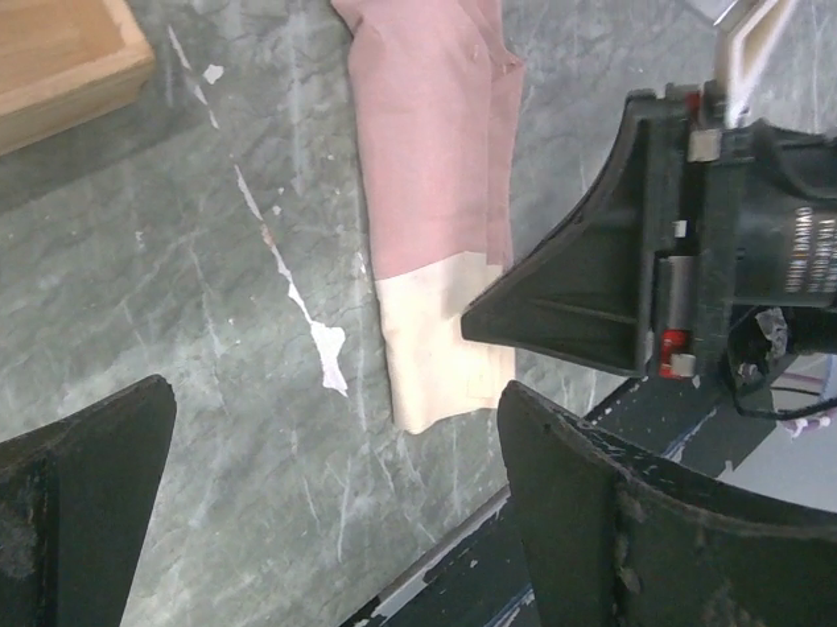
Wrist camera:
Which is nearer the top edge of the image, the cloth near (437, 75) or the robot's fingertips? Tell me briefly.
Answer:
The cloth near (437, 75) is closer to the top edge than the robot's fingertips.
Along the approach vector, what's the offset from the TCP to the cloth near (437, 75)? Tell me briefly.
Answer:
Around 0.177 m forward.
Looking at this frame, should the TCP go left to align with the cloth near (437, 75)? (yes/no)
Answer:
no
